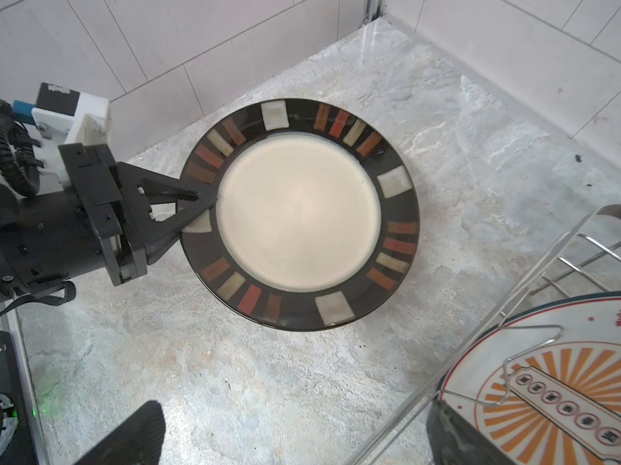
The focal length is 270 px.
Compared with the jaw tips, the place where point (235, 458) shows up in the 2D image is lower.
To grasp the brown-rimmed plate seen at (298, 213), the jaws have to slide right.
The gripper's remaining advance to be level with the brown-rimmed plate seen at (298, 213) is 191 mm.
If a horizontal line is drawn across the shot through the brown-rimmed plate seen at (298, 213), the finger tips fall below it.
